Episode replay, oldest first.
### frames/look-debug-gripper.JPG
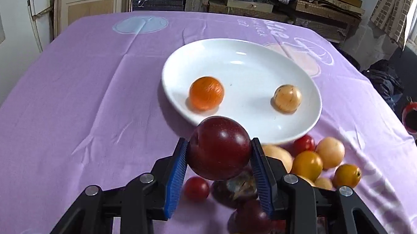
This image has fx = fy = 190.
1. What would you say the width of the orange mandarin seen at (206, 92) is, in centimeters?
4.5
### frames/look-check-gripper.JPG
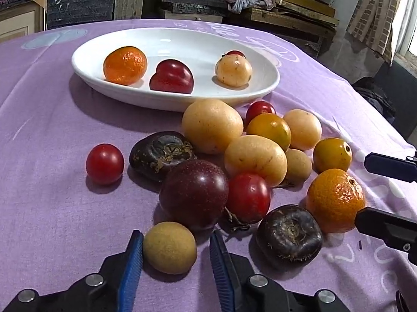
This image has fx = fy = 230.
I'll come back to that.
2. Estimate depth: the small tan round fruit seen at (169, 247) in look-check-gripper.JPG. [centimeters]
10.9
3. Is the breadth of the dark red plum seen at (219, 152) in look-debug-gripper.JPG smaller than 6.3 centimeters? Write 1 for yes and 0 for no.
1
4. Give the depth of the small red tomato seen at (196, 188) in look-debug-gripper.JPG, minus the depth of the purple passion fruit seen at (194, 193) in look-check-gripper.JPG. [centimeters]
4.4
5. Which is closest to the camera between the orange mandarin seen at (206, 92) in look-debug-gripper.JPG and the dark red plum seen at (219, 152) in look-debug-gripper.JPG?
dark red plum
